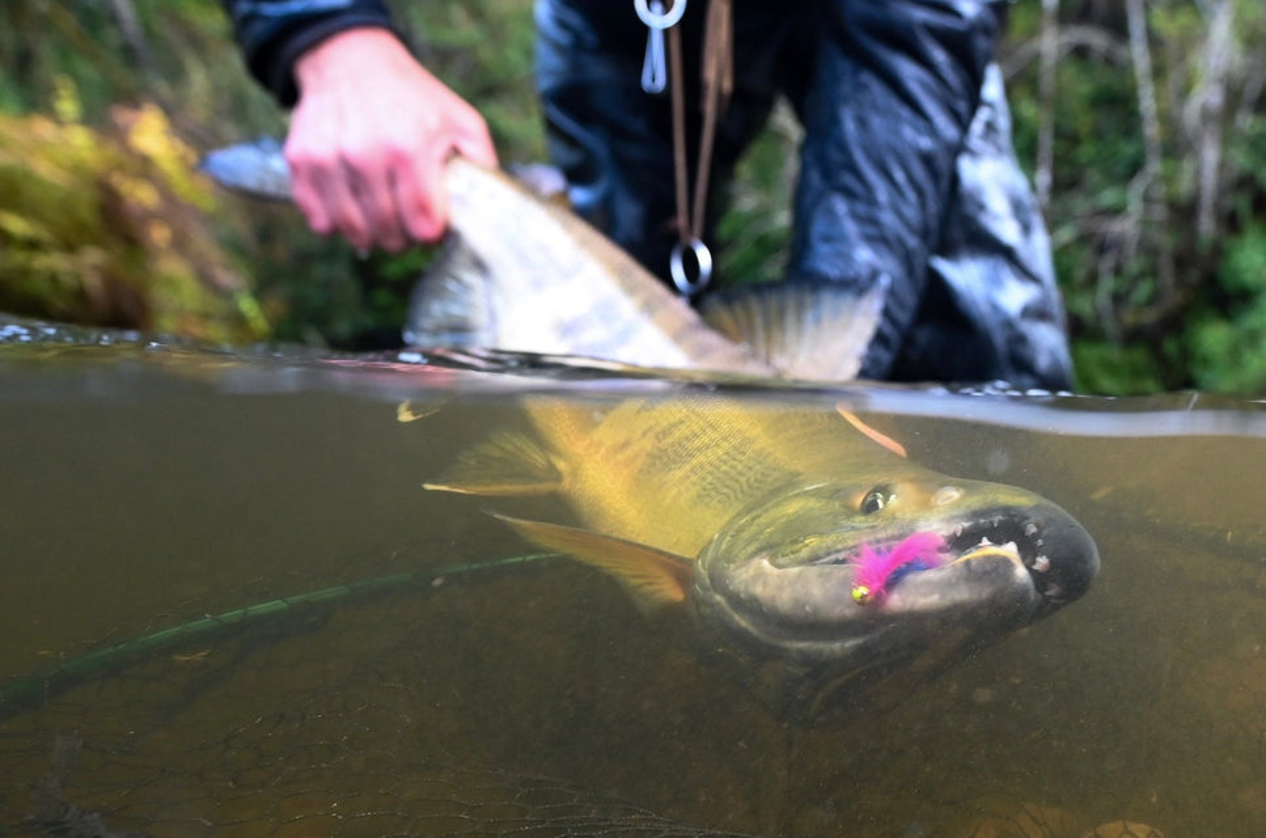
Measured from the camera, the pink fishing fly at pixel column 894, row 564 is 19.4 in away.
